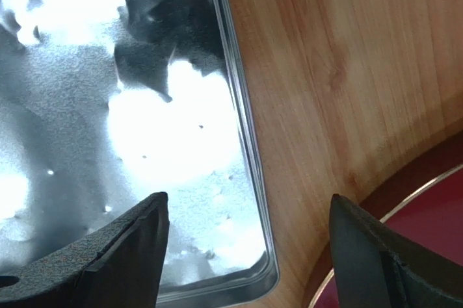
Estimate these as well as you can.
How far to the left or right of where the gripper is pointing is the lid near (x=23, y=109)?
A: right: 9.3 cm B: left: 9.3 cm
B
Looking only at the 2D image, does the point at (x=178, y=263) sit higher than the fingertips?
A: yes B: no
B
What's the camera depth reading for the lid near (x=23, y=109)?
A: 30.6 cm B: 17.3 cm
B
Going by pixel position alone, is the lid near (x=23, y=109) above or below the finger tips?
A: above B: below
A
